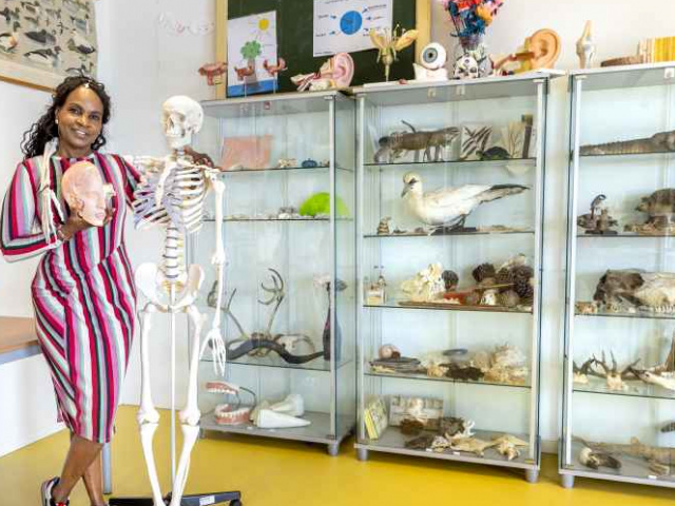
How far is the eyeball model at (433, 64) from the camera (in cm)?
341.2
